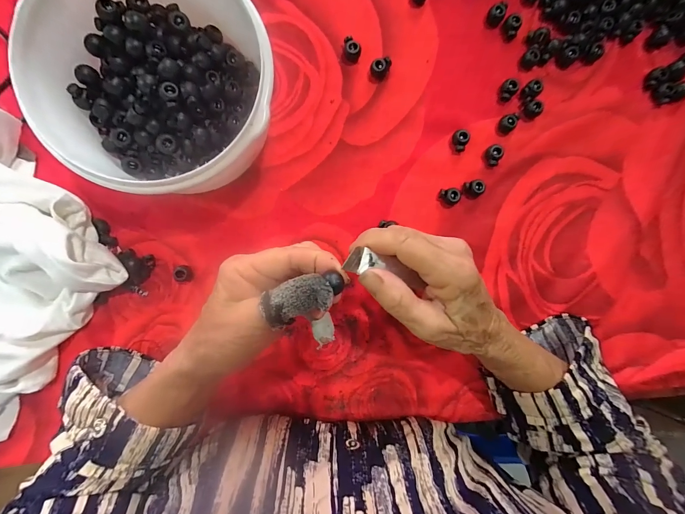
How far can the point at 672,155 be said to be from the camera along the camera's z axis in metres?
0.285

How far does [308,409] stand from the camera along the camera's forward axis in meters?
0.278

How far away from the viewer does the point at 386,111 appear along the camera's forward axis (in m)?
0.285

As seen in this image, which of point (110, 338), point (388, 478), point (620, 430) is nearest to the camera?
point (388, 478)

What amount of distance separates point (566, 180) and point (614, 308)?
0.131 m

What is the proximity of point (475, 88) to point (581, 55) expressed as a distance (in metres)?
0.106

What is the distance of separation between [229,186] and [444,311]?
0.214 metres

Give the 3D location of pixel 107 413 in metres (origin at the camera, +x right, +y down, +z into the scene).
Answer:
(-0.167, 0.111, 0.216)

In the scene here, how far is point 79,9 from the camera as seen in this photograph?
21.5cm

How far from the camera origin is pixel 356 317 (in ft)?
0.948

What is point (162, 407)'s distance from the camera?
21.7 centimetres

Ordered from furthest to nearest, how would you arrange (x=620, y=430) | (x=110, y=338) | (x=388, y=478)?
1. (x=110, y=338)
2. (x=620, y=430)
3. (x=388, y=478)

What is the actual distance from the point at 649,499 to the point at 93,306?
449mm

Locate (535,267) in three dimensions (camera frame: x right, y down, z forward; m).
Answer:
(0.186, 0.010, 0.292)

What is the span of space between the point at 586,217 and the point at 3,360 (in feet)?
1.691

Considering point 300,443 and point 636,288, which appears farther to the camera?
point 636,288

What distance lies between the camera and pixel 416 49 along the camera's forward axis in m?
0.283

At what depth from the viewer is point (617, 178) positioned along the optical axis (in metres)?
0.297

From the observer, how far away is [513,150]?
0.289 metres

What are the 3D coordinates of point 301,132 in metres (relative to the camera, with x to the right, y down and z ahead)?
(-0.038, -0.116, 0.282)

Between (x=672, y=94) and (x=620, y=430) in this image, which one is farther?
(x=672, y=94)

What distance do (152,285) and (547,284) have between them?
36.9 centimetres
